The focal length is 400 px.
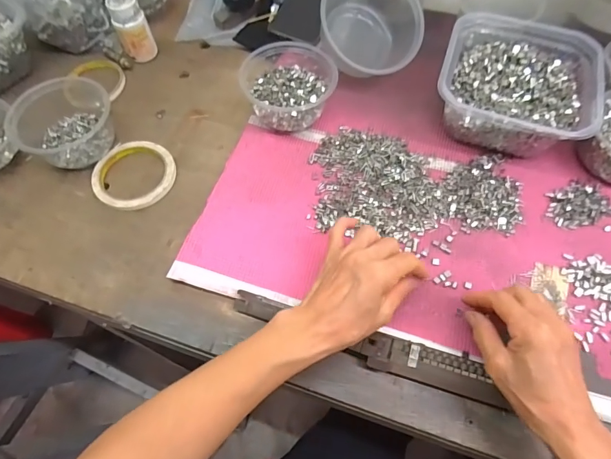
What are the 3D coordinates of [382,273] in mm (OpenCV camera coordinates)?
(65, 37, 334)

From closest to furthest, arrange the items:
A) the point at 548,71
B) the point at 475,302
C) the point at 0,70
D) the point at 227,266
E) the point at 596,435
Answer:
the point at 596,435 < the point at 475,302 < the point at 227,266 < the point at 548,71 < the point at 0,70

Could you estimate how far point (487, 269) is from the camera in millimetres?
419

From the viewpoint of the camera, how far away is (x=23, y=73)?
565 mm

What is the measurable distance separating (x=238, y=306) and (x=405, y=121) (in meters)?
0.320

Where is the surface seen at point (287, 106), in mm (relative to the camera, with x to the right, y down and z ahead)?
(-22, -153, 494)

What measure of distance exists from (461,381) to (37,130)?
1.836 feet

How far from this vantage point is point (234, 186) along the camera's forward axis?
470 mm

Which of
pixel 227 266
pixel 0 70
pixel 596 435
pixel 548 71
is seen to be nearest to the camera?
pixel 596 435

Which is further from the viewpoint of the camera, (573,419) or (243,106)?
(243,106)

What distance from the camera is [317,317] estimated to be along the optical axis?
12.92 inches

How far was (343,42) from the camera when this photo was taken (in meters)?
0.554

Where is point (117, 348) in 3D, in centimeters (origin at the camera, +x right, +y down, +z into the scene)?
(-48.4, 30.7, 101.8)

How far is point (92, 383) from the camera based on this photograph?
3.417 feet

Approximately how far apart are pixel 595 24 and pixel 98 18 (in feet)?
2.221

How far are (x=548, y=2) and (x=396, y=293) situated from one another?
45.0cm

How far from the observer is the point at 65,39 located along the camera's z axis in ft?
1.862

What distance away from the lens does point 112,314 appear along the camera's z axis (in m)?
0.412

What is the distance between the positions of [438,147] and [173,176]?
1.092 feet

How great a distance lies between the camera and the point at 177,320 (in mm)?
413

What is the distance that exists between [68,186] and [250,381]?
348 mm

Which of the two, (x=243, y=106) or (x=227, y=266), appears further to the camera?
(x=243, y=106)
